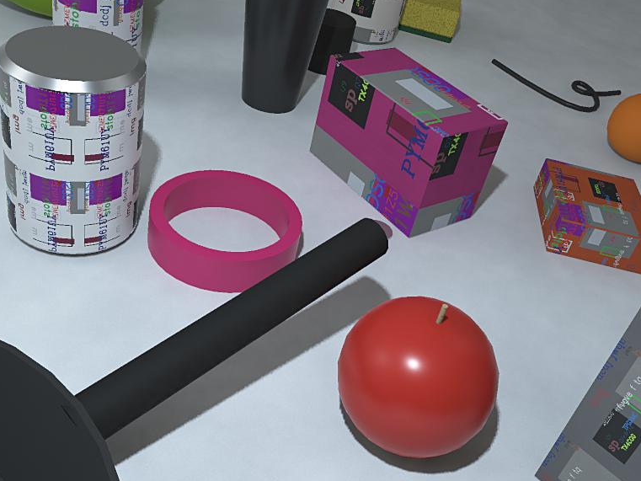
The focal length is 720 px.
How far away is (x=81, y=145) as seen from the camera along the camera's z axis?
1.208ft

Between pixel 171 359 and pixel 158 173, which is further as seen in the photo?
pixel 158 173

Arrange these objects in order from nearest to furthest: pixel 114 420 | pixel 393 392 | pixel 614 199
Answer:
1. pixel 114 420
2. pixel 393 392
3. pixel 614 199

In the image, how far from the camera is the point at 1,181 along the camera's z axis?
1.494 ft

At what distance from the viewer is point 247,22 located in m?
0.56

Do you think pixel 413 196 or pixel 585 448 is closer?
pixel 585 448

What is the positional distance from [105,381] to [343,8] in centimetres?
55.4

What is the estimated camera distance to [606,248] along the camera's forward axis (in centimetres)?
50.8

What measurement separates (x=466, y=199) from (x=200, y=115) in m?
0.22

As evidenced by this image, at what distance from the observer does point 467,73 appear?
754 millimetres

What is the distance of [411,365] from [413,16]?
0.58 meters

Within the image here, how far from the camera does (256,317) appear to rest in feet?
1.06

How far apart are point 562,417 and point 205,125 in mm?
335

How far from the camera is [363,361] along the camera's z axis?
321 millimetres

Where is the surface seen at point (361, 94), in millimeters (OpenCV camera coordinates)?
(28, -101, 497)

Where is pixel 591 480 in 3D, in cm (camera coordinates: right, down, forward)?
(12.4, 11.0, 33.1)

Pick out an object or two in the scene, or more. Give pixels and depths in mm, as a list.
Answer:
- sponge [431,11]: 797 mm
- can [72,136]: 364 mm

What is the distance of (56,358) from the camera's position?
1.162 ft
